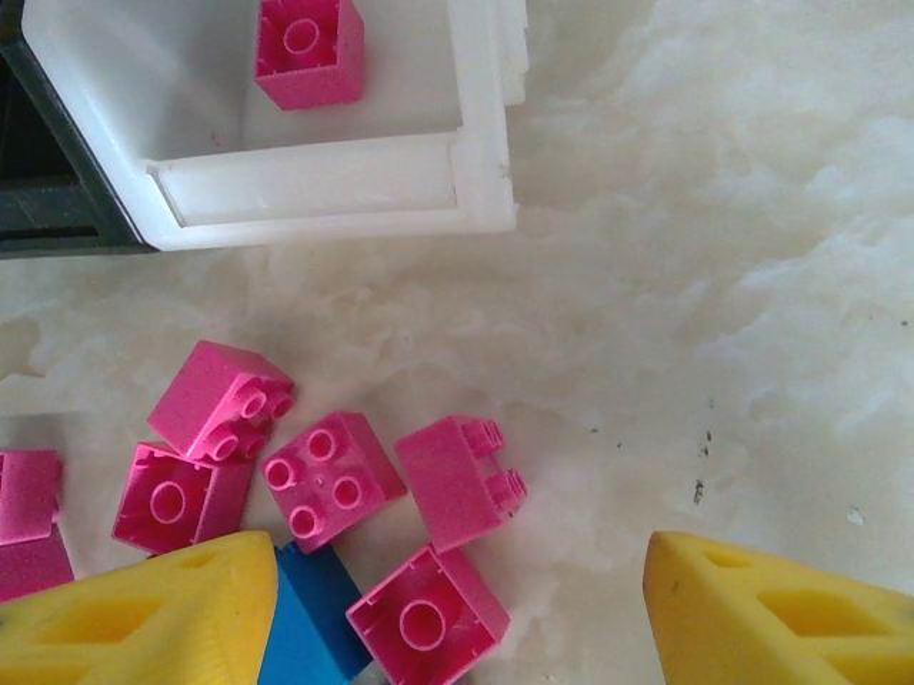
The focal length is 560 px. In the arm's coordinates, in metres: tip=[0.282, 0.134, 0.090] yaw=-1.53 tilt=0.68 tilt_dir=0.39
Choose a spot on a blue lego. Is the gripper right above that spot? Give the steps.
Blue lego: pixel (316, 648)
Spot straight below the gripper: (528, 512)
Error right in the picture ~ -0.053 m
Error up in the picture ~ -0.034 m
Picture right, in the arm's axes = (cos(yaw), sin(yaw)) = (cos(-1.53), sin(-1.53)) = (0.041, -0.999)
Picture up, in the arm's axes = (-sin(yaw), cos(yaw)) = (0.999, 0.041)
Move = error right * picture right + error up * picture up = -0.053 * (0.041, -0.999) + (-0.034) * (0.999, 0.041) = (-0.036, 0.052) m
Target = tip + move = (0.282, 0.134) + (-0.036, 0.052) = (0.246, 0.186) m
Distance to move = sqrt((-0.036)**2 + 0.052**2) = 0.063 m
Lined up (within 0.02 m)? 0.063 >= 0.02, so no
